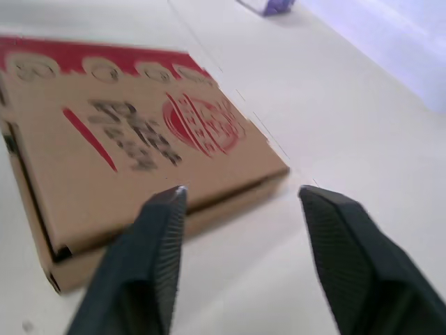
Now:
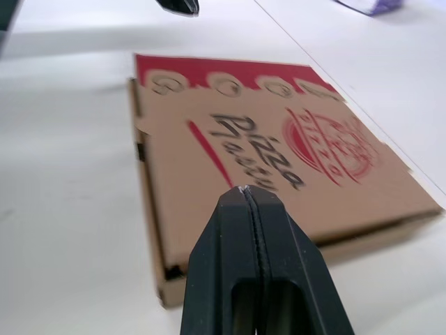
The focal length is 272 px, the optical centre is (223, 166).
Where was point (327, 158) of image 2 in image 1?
[202, 136]
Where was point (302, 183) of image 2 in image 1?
[180, 160]
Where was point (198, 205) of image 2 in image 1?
[82, 189]
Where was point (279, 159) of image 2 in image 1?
[159, 140]
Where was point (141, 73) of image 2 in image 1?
[2, 56]
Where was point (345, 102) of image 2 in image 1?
[218, 86]
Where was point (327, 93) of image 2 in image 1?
[202, 78]
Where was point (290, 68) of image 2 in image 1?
[168, 54]
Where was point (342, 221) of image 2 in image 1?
[214, 187]
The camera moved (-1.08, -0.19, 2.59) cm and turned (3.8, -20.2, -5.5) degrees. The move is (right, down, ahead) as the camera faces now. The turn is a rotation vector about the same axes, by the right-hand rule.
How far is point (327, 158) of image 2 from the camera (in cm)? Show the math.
Match in image 1: (202, 136)
Lens distortion: small
Corrected for the turn = (202, 136) rotated by (-3.8, 20.2, 5.5) degrees = (302, 156)
Parallax in x = 302 - 327 = -25 px
Pixels from centre = 302 - 223 = 79 px
Depth = (focal length * move right - pixels from centre * move ahead) / parallax = (272 * (-1.08) - 79 * 2.59) / (-25) = (-293.76 - 204.61) / (-25) = -498.37 / (-25) = 19.9 cm
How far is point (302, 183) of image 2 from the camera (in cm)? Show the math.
Match in image 1: (180, 160)
Lens distortion: small
Corrected for the turn = (180, 160) rotated by (-3.8, 20.2, 5.5) degrees = (277, 179)
Parallax in x = 277 - 302 = -25 px
Pixels from centre = 277 - 223 = 54 px
Depth = (focal length * move right - pixels from centre * move ahead) / parallax = (272 * (-1.08) - 54 * 2.59) / (-25) = (-293.76 - 139.86) / (-25) = -433.62 / (-25) = 17.3 cm
